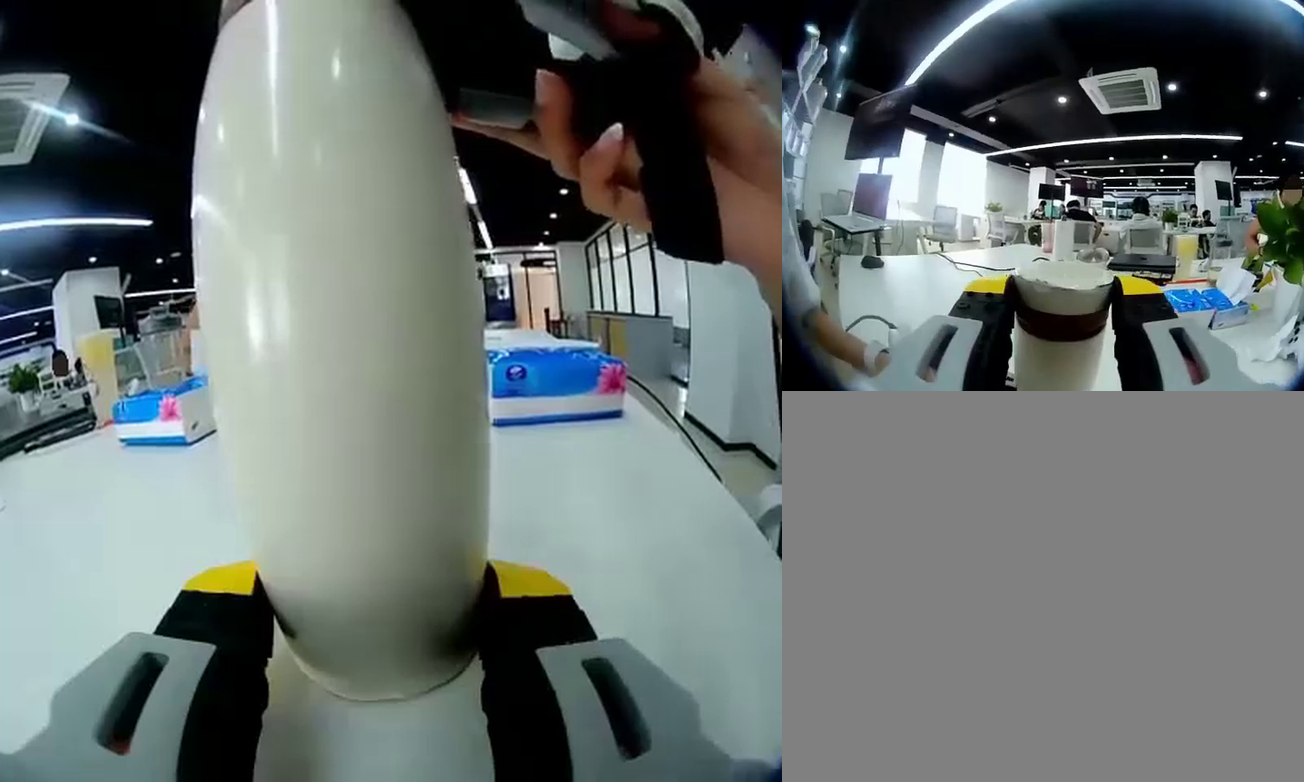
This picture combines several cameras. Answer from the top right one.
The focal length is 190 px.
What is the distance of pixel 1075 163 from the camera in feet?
19.574

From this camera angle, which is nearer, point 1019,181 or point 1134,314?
point 1134,314

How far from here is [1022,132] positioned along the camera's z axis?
4674 mm

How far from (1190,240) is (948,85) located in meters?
3.777

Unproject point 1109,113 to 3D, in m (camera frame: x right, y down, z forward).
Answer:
(1.050, -1.340, 2.758)

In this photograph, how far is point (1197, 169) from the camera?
4419 millimetres

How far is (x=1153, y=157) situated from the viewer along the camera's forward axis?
500.2cm

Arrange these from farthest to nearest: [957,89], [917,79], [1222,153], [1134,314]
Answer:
[1222,153], [957,89], [917,79], [1134,314]

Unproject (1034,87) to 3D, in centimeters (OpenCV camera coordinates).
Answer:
(-18.5, -179.2, 283.0)

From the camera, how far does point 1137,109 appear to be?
248.3 centimetres

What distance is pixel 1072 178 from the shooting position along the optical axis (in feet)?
10.787

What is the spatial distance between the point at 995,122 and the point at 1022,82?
167.4 cm

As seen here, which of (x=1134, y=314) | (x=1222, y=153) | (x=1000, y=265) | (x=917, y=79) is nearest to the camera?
(x=1134, y=314)

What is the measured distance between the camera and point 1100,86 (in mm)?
2137

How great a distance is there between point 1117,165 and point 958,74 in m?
4.731

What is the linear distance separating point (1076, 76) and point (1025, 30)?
1078 mm

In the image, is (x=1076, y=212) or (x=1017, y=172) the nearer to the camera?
(x=1076, y=212)

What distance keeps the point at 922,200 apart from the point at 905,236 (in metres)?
2.226

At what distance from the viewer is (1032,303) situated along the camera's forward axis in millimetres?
88

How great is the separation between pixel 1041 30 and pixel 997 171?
4.735 meters

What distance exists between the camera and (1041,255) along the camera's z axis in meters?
1.032

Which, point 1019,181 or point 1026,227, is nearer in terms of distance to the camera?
point 1026,227

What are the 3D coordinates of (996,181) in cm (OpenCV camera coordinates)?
(-146.5, -45.3, 592.9)
